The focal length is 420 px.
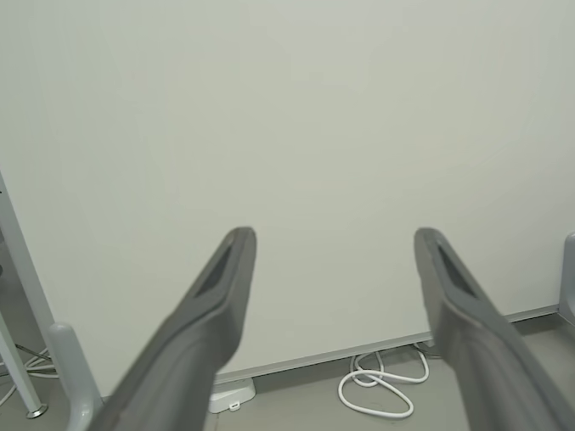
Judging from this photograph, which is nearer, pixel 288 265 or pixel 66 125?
pixel 66 125

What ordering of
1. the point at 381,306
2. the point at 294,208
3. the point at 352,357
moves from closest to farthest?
the point at 294,208 < the point at 381,306 < the point at 352,357

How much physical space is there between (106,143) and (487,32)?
609mm

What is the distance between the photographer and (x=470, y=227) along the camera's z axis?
2.390ft

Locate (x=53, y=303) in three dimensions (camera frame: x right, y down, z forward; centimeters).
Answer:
(-38.2, 14.5, 74.0)

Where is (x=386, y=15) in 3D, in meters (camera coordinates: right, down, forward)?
(0.147, -0.300, 0.601)

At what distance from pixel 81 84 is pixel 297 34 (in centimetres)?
31.3

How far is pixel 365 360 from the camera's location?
0.870m

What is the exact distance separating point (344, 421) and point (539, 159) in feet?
1.937

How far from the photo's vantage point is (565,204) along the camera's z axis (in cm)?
72.2

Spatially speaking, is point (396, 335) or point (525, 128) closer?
point (525, 128)

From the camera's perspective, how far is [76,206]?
2.243ft

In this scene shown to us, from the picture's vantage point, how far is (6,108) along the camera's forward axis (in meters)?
0.631

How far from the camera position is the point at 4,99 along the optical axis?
62.7 cm

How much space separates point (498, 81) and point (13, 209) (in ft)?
2.592

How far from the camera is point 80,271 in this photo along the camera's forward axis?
0.722 meters

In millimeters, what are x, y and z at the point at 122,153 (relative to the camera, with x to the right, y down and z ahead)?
(-243, -94, 658)

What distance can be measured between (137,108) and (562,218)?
0.769 m

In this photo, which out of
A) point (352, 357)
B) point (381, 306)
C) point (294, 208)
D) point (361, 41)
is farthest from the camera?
point (352, 357)

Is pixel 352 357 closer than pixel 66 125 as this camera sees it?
No

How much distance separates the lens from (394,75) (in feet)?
2.068

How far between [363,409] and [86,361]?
503 millimetres

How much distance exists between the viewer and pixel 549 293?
791mm
